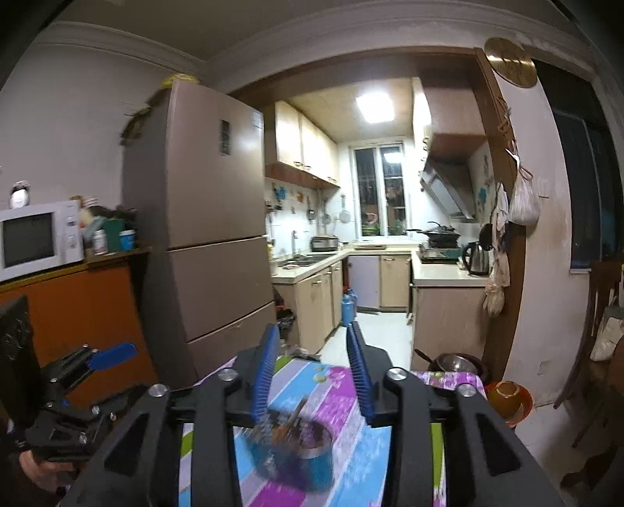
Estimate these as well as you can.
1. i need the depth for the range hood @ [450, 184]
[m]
1.613
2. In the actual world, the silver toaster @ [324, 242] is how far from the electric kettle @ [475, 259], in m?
2.022
